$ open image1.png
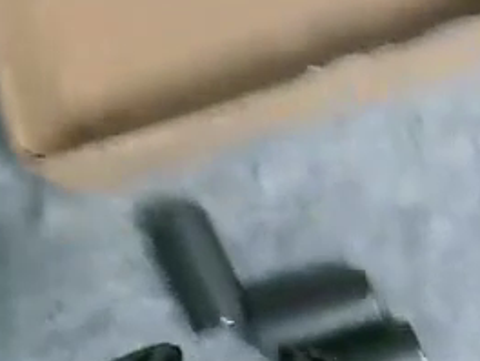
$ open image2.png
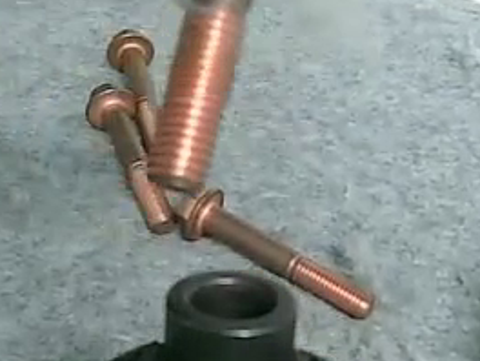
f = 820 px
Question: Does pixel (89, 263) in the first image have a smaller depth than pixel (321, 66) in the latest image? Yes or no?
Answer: yes

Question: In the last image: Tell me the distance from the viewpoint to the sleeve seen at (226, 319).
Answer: ~11.0 cm

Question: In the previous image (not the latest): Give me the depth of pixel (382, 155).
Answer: ~24.7 cm

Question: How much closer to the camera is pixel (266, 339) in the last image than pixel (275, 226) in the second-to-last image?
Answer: 13.7 cm

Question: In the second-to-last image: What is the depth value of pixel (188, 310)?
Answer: ~23.8 cm

